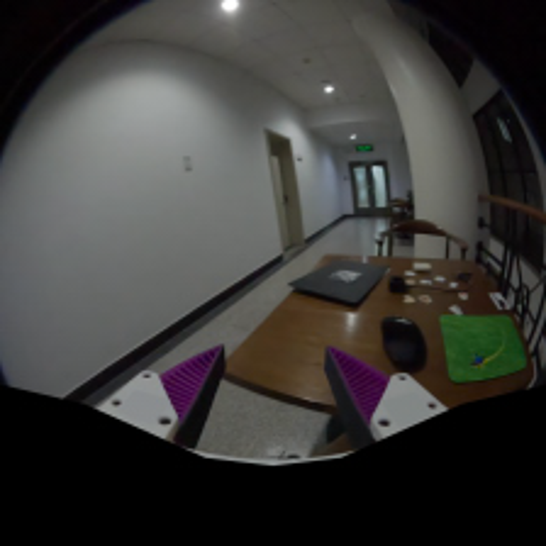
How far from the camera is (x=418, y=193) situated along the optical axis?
1.457 metres

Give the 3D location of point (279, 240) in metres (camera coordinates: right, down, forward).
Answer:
(0.088, -0.498, 3.281)

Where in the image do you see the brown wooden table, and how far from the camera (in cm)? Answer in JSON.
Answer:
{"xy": [293, 342], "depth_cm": 41.1}

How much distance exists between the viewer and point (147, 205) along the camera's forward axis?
1.415 metres

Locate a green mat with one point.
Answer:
[483, 344]

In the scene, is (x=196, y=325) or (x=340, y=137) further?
(x=340, y=137)

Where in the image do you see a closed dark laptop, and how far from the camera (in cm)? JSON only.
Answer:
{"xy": [340, 283], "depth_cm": 60.3}

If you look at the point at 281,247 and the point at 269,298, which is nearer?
the point at 269,298

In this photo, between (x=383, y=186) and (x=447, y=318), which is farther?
(x=383, y=186)

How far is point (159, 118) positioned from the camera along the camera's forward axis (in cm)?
127.8

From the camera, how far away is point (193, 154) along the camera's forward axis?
5.622 ft

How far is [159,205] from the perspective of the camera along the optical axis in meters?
1.517

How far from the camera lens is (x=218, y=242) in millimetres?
2167

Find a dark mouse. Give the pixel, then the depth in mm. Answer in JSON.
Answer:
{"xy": [403, 342], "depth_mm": 298}

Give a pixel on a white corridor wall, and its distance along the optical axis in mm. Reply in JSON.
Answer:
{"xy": [123, 196], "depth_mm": 1209}

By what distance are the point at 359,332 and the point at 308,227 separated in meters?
4.044

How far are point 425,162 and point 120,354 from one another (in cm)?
289.5

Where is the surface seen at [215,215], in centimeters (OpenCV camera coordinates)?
(-59.4, -58.2, 209.4)

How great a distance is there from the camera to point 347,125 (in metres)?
3.832

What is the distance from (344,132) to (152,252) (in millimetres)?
5324

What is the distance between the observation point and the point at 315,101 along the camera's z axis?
333.5 centimetres

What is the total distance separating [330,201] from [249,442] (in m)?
5.667
